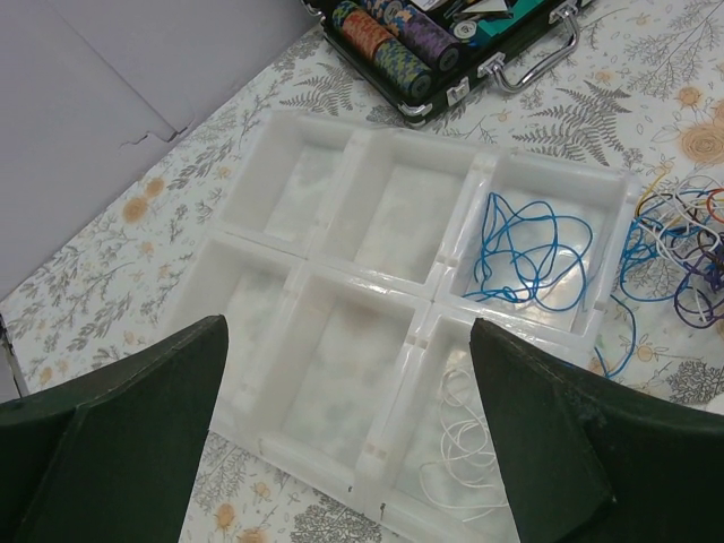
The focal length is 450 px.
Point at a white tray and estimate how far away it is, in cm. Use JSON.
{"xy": [337, 253], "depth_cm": 43.2}
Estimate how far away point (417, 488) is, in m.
0.38
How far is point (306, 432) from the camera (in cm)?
42.7
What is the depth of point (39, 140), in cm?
51.2
